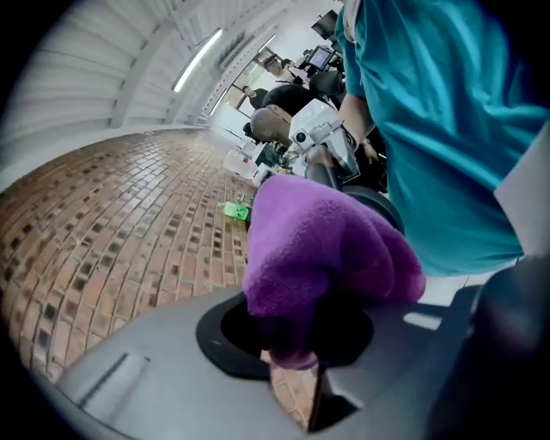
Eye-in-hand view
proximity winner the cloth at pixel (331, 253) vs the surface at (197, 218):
cloth at pixel (331, 253)
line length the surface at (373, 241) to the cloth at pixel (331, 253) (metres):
0.032
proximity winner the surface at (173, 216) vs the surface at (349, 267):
surface at (349, 267)
